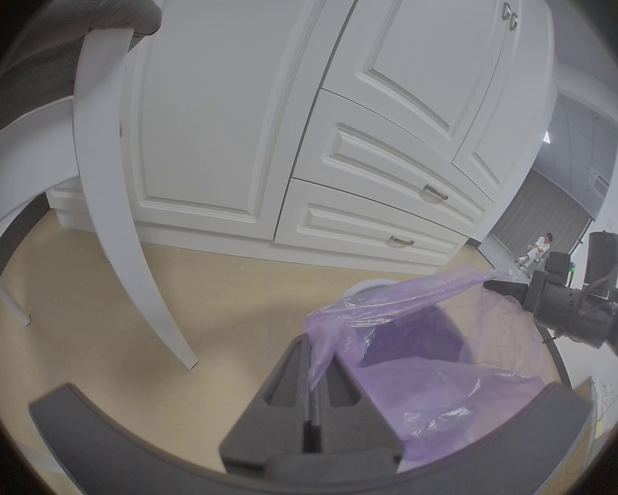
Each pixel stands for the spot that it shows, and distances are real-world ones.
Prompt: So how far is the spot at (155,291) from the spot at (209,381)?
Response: Roughly 24.0 cm.

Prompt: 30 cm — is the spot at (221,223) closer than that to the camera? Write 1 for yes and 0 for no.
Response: 0

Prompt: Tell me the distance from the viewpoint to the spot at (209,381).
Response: Roughly 24.7 cm.

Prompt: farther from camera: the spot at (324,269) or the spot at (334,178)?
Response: The spot at (324,269).

